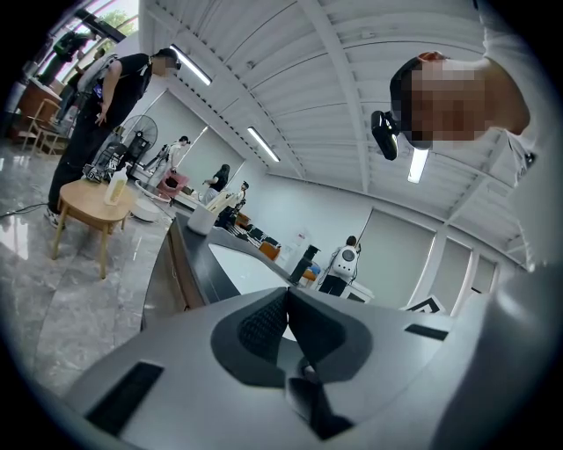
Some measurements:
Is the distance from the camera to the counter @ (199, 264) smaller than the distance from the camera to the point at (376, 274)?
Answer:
Yes.
